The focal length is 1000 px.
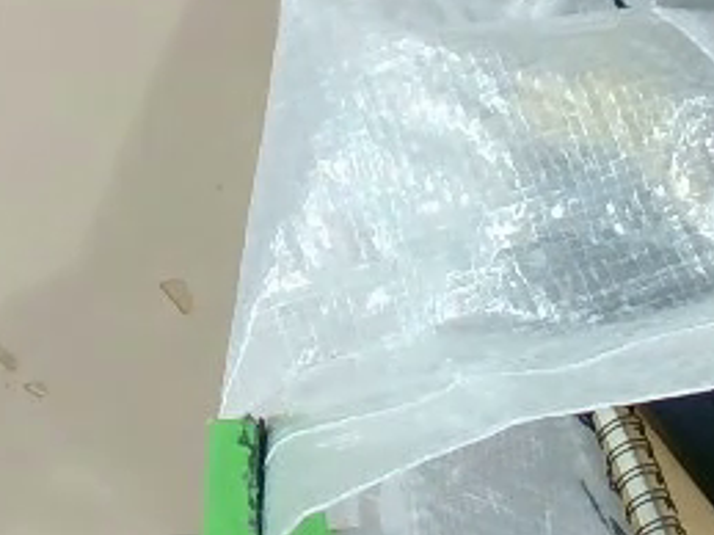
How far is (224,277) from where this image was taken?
31.9 cm

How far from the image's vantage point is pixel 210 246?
0.32m

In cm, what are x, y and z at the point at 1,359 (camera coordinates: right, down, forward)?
(-11.3, 3.0, 30.4)

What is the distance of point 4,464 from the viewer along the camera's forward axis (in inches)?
12.12

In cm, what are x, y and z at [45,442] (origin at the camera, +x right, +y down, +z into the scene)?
(-10.0, 5.8, 31.1)

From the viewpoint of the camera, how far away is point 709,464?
10.38 inches

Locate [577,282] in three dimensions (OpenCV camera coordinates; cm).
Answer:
(4.2, 0.3, 18.8)

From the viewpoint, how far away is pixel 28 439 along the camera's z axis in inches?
12.16

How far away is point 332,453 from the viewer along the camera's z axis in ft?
0.48

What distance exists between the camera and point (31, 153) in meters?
0.30

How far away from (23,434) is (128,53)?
0.13 meters

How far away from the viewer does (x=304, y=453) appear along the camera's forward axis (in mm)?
148

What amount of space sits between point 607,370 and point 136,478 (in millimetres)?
200

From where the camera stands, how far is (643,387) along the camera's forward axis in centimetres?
16.0
